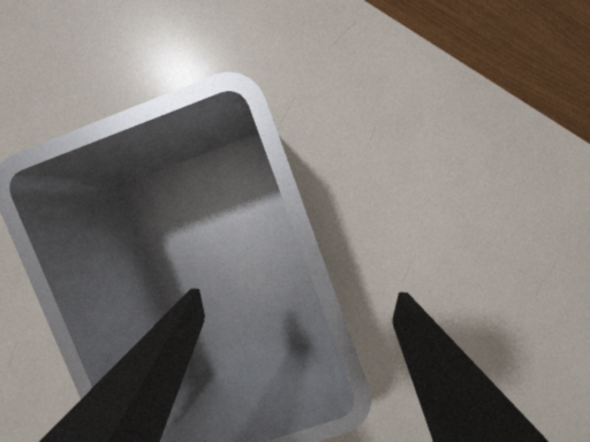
Q: Is the bin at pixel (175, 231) beyond where the jaws end up after a 4.9 centimetres advance along their pointing direction?
1. Yes
2. No
A: 1
Q: Quick check: the spot at pixel (304, 304) or the spot at pixel (587, 164), which is closer to the claw?
1. the spot at pixel (304, 304)
2. the spot at pixel (587, 164)
A: 1
Q: The bin left of the gripper?
1. No
2. Yes
A: 2
Q: Camera view: the spot at pixel (426, 162) left or right of the gripper?
1. left
2. right
A: 2
Q: Would moving the gripper 10 centimetres in its pointing direction leave it still before the spot at pixel (426, 162)?
1. Yes
2. No
A: 2
Q: In the wrist camera, up or down from the end effector centerline, how far is the spot at pixel (426, 162)?
1. up by 3 centimetres
2. down by 3 centimetres
A: 1
